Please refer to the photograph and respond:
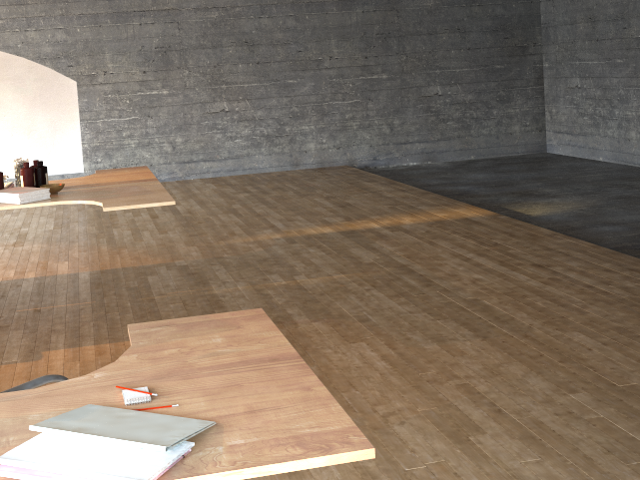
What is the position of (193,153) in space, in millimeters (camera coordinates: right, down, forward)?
(-1657, -1129, 11411)

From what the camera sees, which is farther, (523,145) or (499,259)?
(523,145)

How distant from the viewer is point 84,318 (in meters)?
5.22

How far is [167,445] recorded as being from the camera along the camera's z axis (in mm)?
1571

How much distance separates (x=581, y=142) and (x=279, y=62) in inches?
163

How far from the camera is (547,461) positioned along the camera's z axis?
3201 mm

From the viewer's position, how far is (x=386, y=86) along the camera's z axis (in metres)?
12.0

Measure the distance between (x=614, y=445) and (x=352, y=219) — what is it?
15.8 feet

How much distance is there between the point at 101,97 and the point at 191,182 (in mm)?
1581

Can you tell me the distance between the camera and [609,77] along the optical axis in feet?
36.3

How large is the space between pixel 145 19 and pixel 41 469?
398 inches

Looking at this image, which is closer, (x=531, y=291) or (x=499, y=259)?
(x=531, y=291)

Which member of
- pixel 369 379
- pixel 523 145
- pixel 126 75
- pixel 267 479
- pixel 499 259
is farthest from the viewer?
pixel 523 145

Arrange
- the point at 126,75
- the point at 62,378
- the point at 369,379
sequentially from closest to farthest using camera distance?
1. the point at 62,378
2. the point at 369,379
3. the point at 126,75

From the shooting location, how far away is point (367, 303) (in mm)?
5234

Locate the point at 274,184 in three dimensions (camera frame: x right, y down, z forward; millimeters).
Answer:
(-550, -669, 10543)

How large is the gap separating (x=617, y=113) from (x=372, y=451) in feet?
33.7

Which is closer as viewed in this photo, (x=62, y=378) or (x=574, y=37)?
(x=62, y=378)

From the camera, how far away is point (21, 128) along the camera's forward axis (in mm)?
11074

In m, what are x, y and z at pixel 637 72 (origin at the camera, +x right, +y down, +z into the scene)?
(3.74, -1.99, 10.52)

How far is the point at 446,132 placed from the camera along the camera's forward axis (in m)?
12.3

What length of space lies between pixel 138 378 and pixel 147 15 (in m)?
9.65

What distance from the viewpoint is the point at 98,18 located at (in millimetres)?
10773
